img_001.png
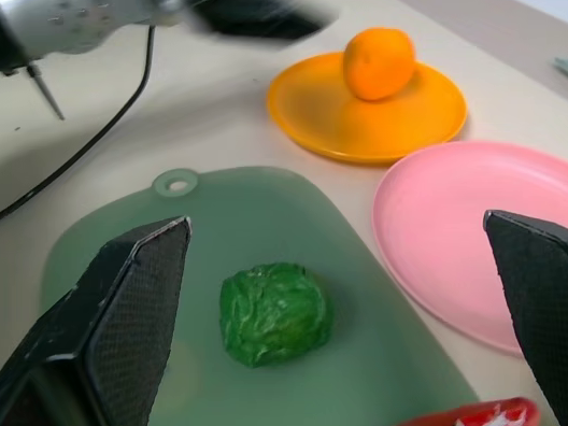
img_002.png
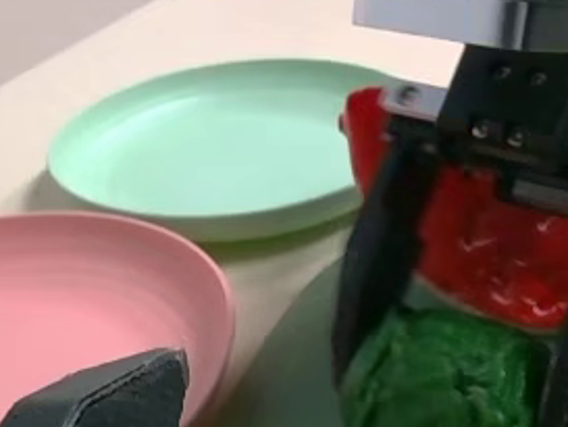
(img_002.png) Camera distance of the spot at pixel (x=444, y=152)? ~23.8 centimetres
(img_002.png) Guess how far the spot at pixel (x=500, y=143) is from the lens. ~21.7 centimetres
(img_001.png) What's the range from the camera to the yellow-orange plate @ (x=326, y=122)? ~41.3 centimetres
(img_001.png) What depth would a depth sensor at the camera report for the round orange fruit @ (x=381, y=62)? ~39.9 centimetres
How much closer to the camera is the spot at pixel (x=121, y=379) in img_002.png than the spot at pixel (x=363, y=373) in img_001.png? 15.7 centimetres
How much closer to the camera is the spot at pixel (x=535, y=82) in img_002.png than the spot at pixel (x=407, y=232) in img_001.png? 9.3 centimetres
